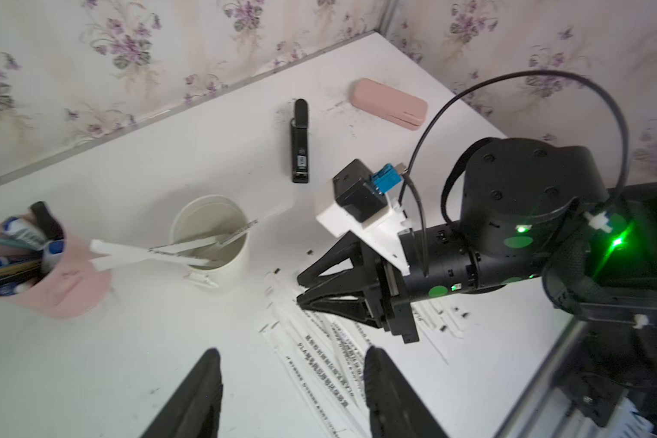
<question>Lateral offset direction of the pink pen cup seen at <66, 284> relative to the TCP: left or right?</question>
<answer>Left.</answer>
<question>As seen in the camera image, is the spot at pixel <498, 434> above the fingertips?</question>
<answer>No.</answer>
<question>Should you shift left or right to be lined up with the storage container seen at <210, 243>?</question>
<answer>Left.</answer>
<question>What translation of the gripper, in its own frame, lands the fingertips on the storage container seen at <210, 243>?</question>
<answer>Left 4.7 inches, down 5.4 inches, forward 10.2 inches.</answer>
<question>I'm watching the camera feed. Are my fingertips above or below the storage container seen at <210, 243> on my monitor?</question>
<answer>Below.</answer>
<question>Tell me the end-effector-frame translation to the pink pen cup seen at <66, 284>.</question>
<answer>Left 10.6 inches, down 5.7 inches, forward 7.6 inches.</answer>
